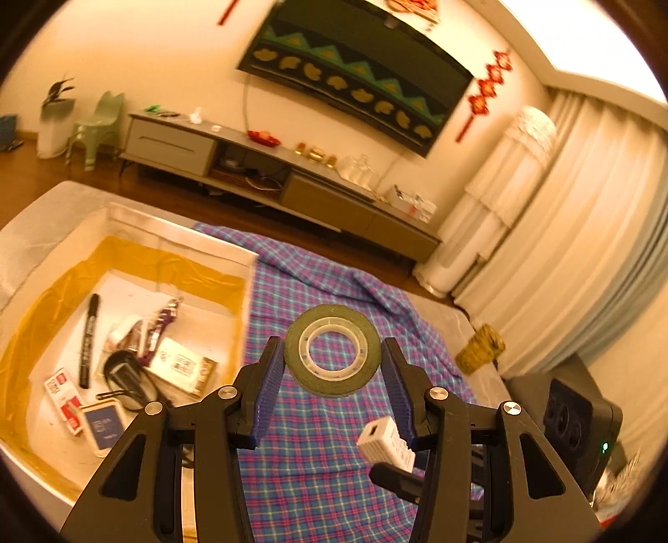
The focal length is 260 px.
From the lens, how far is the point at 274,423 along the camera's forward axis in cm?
26.6

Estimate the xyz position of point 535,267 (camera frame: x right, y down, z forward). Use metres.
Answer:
(1.512, -0.072, 1.458)

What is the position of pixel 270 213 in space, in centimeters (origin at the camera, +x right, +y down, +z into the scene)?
(-39.9, -42.5, 165.7)

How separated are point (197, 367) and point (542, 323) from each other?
6.410 feet

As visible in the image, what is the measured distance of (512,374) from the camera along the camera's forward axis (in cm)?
143.7

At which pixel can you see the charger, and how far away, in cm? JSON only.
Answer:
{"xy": [386, 443], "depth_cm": 13.5}

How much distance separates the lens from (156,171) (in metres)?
1.453

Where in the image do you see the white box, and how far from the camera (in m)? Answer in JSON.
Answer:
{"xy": [175, 234], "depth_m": 0.268}

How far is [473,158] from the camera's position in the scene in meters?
1.741

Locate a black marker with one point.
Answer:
[87,341]

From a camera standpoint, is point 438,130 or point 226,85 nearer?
point 226,85

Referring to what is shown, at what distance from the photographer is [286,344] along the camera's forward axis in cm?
12.1

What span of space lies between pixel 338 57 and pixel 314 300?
1.507m

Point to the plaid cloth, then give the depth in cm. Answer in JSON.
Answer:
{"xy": [317, 443], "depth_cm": 26.9}

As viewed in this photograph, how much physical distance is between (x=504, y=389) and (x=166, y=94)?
2.293 meters

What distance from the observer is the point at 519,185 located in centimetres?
140.4

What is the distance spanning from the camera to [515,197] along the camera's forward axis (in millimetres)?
1454

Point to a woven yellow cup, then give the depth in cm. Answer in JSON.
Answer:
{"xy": [480, 349], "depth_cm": 50.9}

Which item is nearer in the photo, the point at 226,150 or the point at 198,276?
the point at 198,276

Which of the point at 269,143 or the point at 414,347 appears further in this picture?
the point at 269,143

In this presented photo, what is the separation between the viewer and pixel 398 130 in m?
1.487

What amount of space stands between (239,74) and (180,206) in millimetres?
928

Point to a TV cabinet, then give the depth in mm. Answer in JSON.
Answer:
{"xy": [276, 180], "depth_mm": 1596}
